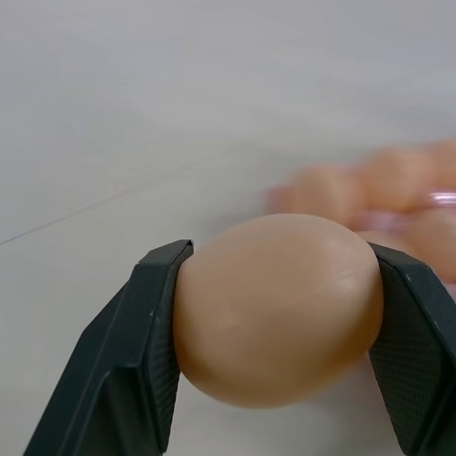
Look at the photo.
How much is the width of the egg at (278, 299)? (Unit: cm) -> About 4.4 cm
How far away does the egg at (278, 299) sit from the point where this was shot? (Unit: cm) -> About 7.3 cm
